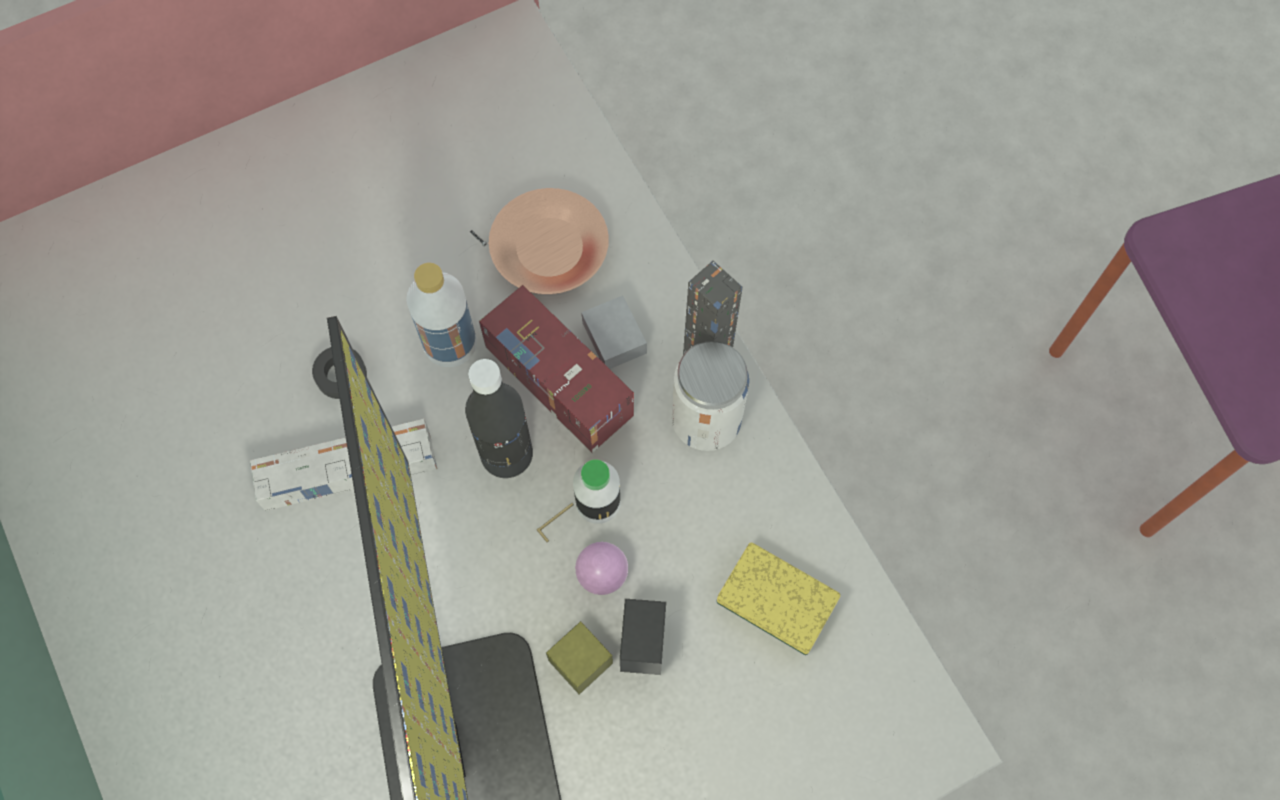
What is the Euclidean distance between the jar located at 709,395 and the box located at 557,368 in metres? 0.18 metres.
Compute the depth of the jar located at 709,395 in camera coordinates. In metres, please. 1.37 metres.
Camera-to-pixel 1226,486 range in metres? 2.46 metres.
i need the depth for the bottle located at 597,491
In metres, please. 1.38 metres.
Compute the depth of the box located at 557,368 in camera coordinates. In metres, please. 1.45 metres.
